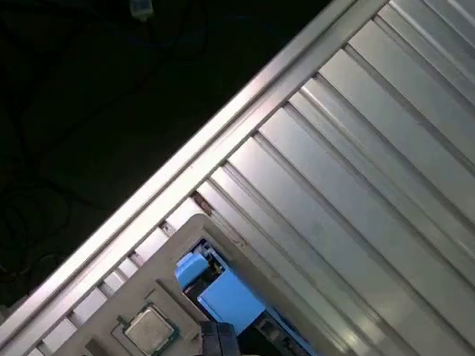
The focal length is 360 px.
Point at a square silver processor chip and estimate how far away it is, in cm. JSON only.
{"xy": [150, 331], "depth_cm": 30.4}
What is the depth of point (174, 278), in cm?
31.8
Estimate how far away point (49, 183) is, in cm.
117.2
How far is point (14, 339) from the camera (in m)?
0.33
